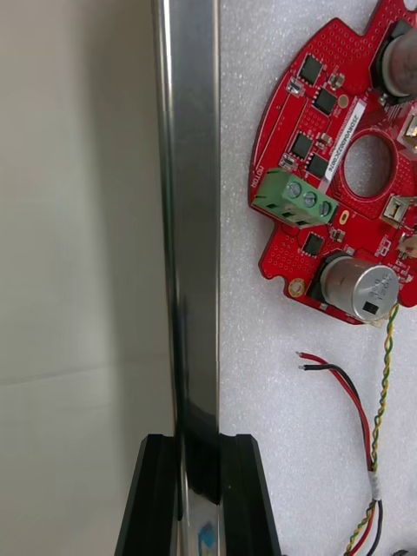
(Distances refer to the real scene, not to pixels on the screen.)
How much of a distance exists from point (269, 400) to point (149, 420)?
0.196 ft

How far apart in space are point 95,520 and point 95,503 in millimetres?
11

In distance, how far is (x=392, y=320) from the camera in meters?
0.173

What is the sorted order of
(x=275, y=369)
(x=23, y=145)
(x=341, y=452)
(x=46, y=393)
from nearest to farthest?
(x=23, y=145) → (x=46, y=393) → (x=275, y=369) → (x=341, y=452)

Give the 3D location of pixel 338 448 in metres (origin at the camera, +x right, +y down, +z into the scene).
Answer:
(0.080, 0.100, 0.199)

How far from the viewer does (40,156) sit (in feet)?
0.349

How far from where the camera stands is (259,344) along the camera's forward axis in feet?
0.509

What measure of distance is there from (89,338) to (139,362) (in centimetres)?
2.3

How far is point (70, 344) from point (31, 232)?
43 mm

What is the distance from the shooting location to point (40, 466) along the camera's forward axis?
0.141m

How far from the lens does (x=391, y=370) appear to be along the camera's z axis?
188 mm

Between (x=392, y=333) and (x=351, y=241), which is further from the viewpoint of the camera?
(x=392, y=333)

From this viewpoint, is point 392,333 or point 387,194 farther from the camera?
point 392,333

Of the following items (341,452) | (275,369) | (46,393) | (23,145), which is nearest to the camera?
(23,145)

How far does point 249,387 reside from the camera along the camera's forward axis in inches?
6.38

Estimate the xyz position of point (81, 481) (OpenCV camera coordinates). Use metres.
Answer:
(-0.052, 0.089, 0.148)

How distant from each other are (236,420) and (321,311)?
6.7cm

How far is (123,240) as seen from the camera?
0.399ft

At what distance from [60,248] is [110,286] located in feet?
0.071

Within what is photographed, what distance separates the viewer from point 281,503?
7.91 inches

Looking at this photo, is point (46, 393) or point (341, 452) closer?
point (46, 393)

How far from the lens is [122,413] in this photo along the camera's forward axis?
0.472ft

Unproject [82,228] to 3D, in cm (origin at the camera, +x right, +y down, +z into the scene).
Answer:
(-4.0, -1.7, 11.6)
